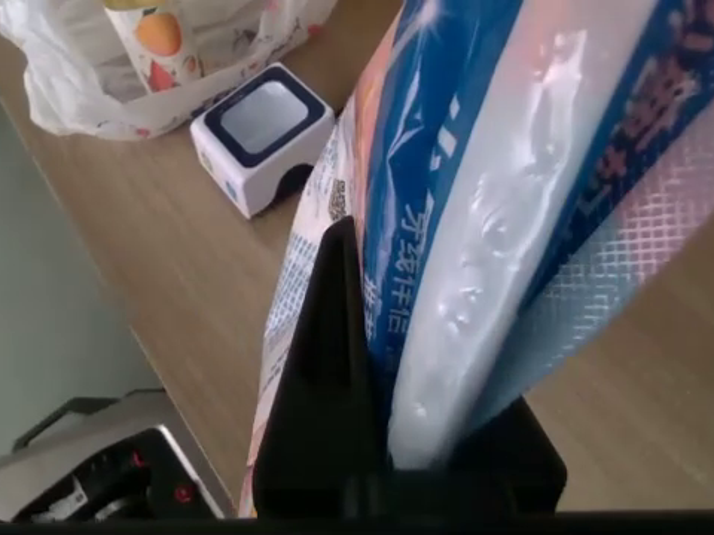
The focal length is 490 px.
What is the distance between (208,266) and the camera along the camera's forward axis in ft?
1.500

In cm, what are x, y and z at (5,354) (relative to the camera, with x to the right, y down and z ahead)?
(-90.4, 22.4, 119.3)

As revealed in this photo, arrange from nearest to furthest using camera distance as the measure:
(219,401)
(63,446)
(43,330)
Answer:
1. (219,401)
2. (63,446)
3. (43,330)

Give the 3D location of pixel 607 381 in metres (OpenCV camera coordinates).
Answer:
(0.208, 0.094, 0.416)

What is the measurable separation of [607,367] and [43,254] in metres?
1.444

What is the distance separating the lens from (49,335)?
122.0 centimetres

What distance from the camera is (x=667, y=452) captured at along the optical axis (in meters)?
0.391

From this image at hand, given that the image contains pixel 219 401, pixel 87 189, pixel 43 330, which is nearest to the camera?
pixel 219 401

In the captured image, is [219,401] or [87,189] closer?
[219,401]

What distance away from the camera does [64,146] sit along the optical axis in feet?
1.729

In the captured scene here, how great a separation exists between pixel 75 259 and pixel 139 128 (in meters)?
1.003

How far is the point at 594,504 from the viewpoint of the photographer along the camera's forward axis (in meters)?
0.370

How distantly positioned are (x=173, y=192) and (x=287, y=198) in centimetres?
12.3

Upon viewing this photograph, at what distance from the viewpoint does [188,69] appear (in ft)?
1.621

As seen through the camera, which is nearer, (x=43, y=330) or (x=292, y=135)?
(x=292, y=135)

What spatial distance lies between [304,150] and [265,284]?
0.130m

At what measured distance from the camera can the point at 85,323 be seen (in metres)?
1.233

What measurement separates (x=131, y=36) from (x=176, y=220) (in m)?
0.179

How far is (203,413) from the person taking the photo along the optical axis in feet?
1.288

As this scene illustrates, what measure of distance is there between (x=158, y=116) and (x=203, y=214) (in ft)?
0.373

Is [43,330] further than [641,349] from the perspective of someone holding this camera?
Yes

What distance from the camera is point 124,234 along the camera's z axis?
47.3cm

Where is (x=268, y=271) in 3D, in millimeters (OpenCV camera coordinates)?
(-83, 3, 456)
